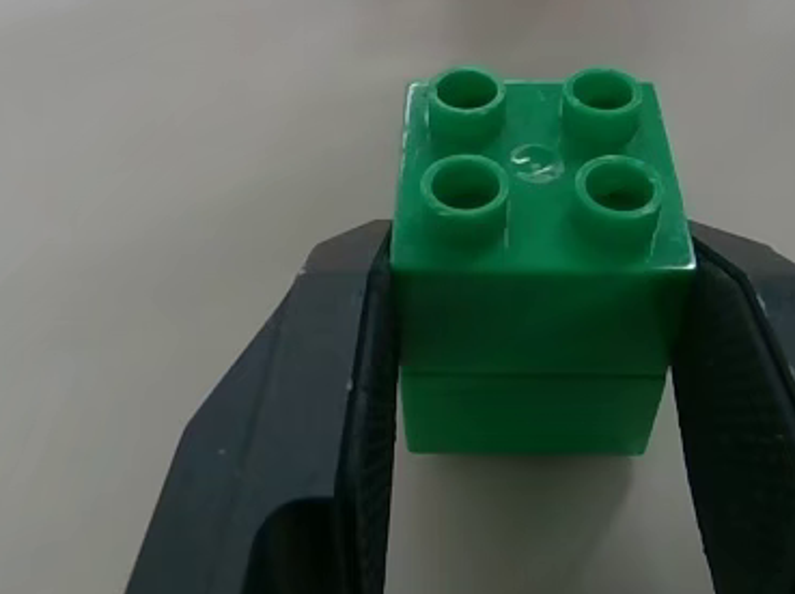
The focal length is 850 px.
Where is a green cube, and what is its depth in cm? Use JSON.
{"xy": [541, 246], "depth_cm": 8.7}
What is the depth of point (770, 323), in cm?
7.1
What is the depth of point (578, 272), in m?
0.084
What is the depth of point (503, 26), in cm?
17.5
